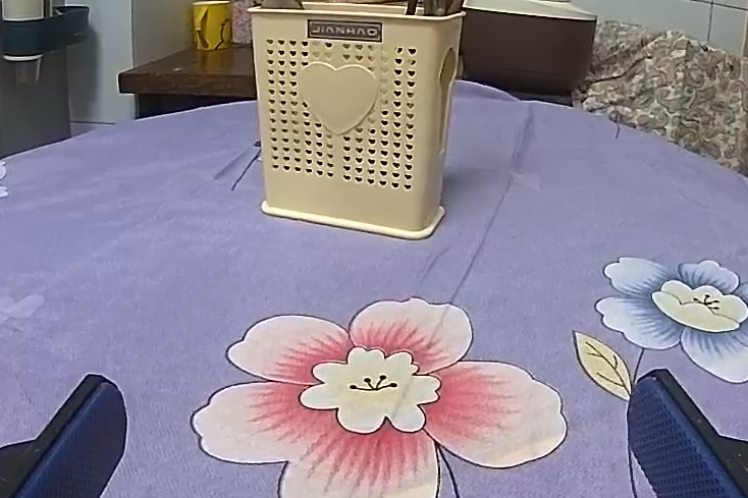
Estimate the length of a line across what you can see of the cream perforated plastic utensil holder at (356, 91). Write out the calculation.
Real size ≈ 13.6 cm
Edges: (258, 115), (447, 127)
Size in the image = √((447 − 258)² + (127 − 115)²) = 189 px
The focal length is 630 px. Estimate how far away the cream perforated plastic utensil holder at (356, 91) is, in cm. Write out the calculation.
Depth = focal length × real size / size in the image = 630 × 13.6 / 189 = 45.3 cm
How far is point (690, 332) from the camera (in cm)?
32.8
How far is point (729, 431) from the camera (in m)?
0.25
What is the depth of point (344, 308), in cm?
35.4
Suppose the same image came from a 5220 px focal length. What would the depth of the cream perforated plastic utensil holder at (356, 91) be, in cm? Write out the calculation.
Depth = focal length × real size / size in the image = 5220 × 13.6 / 189 = 375.6 cm
